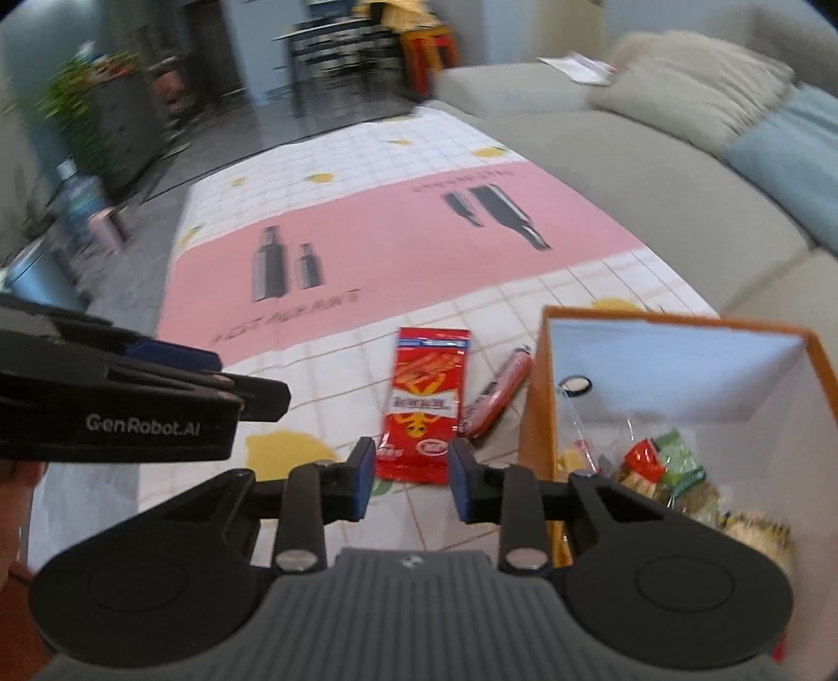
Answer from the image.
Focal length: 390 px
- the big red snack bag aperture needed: 5 centimeters
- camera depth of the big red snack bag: 30 centimeters
